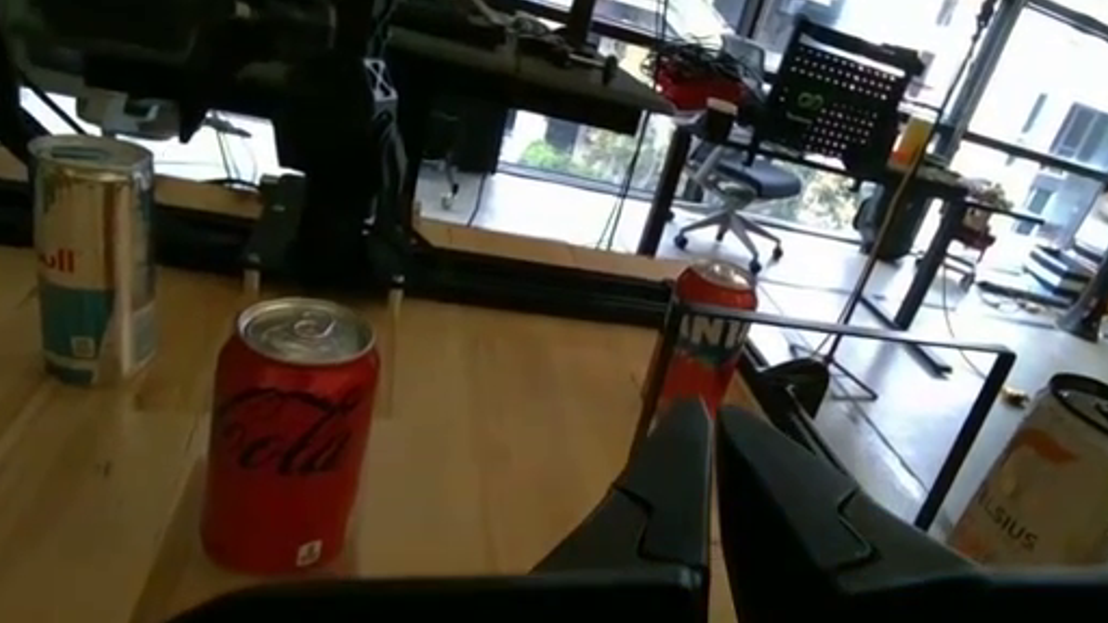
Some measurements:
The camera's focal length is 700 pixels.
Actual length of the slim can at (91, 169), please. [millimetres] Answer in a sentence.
It's about 141 millimetres long.

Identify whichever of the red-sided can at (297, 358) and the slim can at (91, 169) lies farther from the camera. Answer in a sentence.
I'd go with the slim can.

